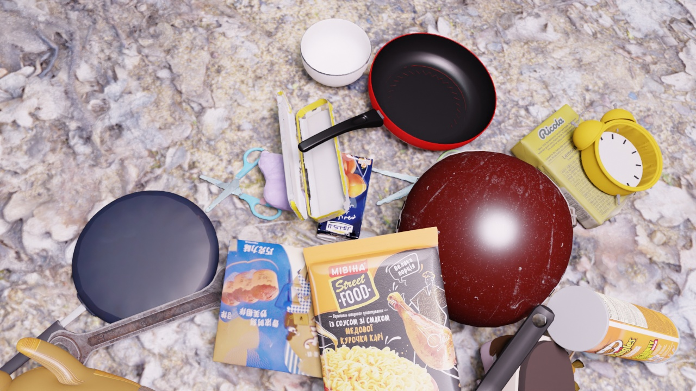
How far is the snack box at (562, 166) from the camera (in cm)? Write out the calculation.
Edges: (535, 127), (618, 213)
True span across the line of sight ≈ 19.0 cm
Span in pixels = √((618 − 535)² + (213 − 127)²) = 120 px
Focal length ≈ 500 px
Depth = focal length × true span / span in pixels = 500 × 19.0 / 120 = 79.2 cm
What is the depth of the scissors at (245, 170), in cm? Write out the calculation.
Edges: (205, 210), (281, 210)
True span across the line of sight ≈ 11.6 cm
Span in pixels = 281 − 205 = 76 px
Depth = focal length × true span / span in pixels = 500 × 11.6 / 76 = 76.3 cm
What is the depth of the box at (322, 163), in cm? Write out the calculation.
Edges: (307, 105), (321, 222)
True span across the line of sight ≈ 17.2 cm
Span in pixels = √((321 − 307)² + (222 − 105)²) = 118 px
Depth = focal length × true span / span in pixels = 500 × 17.2 / 118 = 72.9 cm
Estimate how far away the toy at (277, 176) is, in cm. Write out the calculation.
Edges: (268, 151), (278, 209)
True span across the line of sight ≈ 8.8 cm
Span in pixels = √((278 − 268)² + (209 − 151)²) = 59 px
Depth = focal length × true span / span in pixels = 500 × 8.8 / 59 = 74.6 cm
